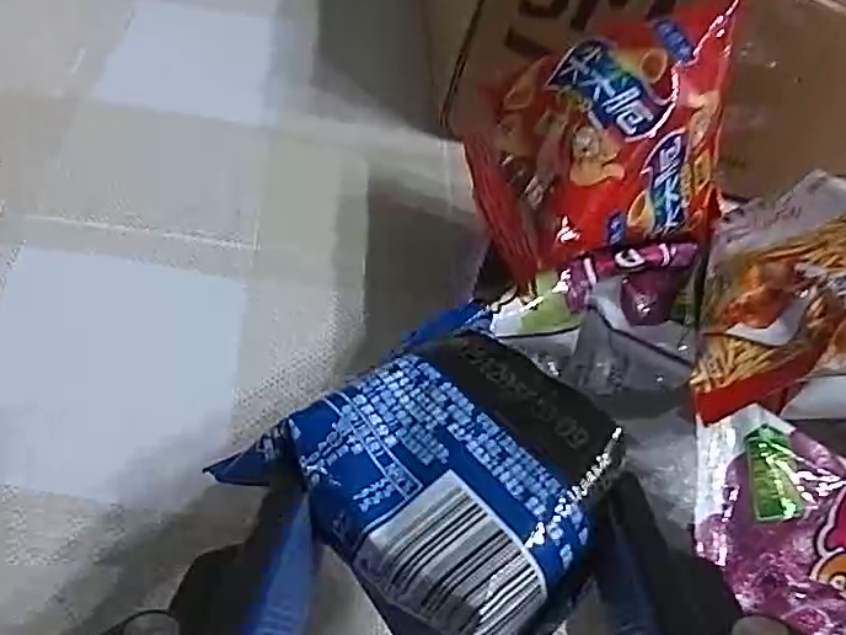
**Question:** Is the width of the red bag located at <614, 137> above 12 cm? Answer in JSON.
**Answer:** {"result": false}

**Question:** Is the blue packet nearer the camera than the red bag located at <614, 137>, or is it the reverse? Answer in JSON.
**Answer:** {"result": "blue packet"}

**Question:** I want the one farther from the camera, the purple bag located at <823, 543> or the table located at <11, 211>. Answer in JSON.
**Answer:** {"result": "table"}

